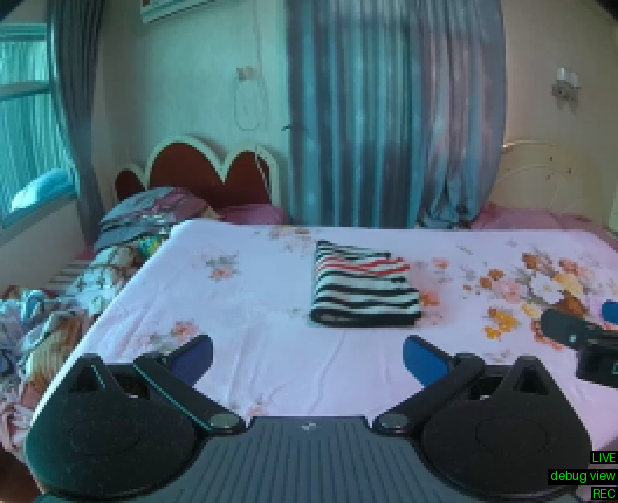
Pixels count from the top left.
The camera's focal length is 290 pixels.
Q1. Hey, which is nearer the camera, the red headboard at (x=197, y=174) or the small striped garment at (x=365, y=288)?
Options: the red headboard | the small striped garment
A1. the small striped garment

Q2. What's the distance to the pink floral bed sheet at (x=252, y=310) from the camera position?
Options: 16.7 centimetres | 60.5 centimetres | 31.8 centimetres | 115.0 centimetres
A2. 60.5 centimetres

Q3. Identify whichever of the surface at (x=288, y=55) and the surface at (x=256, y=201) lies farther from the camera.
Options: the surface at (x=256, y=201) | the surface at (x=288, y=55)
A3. the surface at (x=256, y=201)

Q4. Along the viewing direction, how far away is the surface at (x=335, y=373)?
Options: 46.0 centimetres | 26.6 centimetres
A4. 46.0 centimetres

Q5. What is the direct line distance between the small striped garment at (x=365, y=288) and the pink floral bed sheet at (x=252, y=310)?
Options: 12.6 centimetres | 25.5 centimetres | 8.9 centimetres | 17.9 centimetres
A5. 25.5 centimetres

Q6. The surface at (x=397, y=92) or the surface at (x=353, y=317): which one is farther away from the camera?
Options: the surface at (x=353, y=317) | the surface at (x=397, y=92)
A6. the surface at (x=397, y=92)

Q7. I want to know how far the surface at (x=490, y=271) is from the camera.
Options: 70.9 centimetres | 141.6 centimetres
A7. 70.9 centimetres

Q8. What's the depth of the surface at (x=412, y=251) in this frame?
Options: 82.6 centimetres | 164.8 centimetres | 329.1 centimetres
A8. 82.6 centimetres

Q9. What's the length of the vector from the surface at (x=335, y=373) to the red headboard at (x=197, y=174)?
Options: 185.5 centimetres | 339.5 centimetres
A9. 185.5 centimetres

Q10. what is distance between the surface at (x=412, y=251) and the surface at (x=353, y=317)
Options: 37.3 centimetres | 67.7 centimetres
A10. 37.3 centimetres

